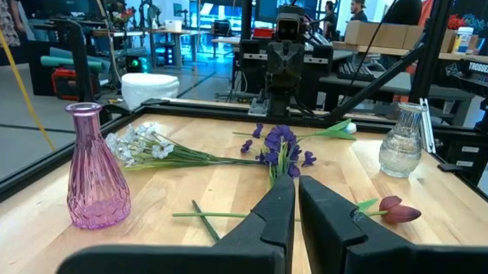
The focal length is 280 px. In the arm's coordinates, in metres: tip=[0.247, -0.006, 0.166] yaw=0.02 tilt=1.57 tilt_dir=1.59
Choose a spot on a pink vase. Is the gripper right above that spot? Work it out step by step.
Pink vase: at (94, 170)
Going straight down, the gripper lands: below the picture
Gap right in the picture ≈ -0.207 m
Gap up in the picture ≈ 0.191 m
Picture right, in the arm's axes = (cos(yaw), sin(yaw)) = (cos(0.02), sin(0.02)) = (1.000, 0.020)
Picture up, in the arm's axes = (-sin(yaw), cos(yaw)) = (-0.020, 1.000)
Move = gap right × picture right + gap up × picture up = -0.207 × (1.000, 0.020) + 0.191 × (-0.020, 1.000) = (-0.211, 0.187) m
Goal = tip + move = (0.247, -0.006) + (-0.211, 0.187) = (0.036, 0.181) m
Distance to move = √((-0.211)² + 0.187²) = 0.282 m
Lined up (within 0.02 m)? 0.282 ≥ 0.02, so no
